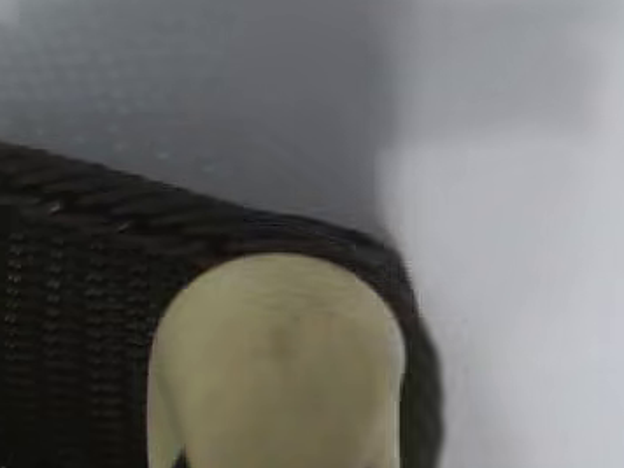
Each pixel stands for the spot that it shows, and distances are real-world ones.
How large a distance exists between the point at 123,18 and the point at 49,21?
1.32 inches

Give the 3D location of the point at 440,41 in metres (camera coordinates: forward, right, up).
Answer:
(0.292, 0.041, 0.061)

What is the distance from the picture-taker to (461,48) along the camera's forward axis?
0.952ft

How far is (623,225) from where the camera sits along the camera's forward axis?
0.278 meters

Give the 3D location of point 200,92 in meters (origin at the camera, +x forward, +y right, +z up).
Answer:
(0.324, -0.040, 0.051)

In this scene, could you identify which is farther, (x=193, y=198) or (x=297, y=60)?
(x=297, y=60)

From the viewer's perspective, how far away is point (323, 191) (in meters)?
0.311

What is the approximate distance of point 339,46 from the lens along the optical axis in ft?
0.998

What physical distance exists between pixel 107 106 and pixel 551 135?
161 millimetres

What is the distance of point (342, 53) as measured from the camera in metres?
0.304

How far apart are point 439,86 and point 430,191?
0.111 ft

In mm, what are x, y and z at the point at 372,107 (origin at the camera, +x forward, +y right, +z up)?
(302, 20, 42)

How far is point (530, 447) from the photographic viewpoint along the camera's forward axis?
0.970ft

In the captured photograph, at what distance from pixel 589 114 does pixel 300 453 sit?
0.669 feet

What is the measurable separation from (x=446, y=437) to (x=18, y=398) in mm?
172

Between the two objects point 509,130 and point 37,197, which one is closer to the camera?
point 37,197

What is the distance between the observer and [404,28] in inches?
11.64

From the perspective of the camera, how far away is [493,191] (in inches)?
11.46

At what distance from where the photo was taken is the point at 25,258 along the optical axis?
34.5 centimetres

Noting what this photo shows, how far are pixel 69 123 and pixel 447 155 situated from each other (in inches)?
5.85
